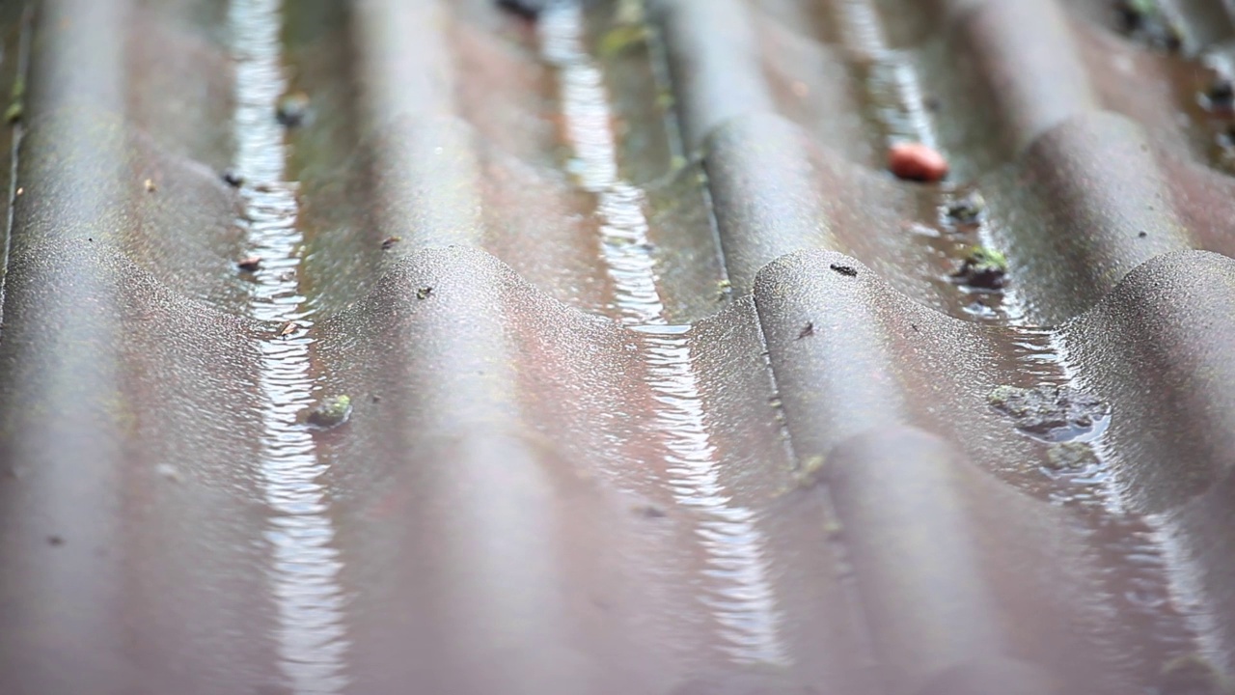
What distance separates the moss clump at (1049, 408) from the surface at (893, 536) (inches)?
Best guess: 4.5 in.
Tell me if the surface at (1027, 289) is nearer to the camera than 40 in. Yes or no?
yes
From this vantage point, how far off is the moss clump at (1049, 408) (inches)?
It's 25.2 in away.
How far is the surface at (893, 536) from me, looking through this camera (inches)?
The depth is 22.1 in.
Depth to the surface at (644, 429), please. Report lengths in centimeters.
That's 63.9 cm.
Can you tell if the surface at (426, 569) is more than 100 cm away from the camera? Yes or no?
no
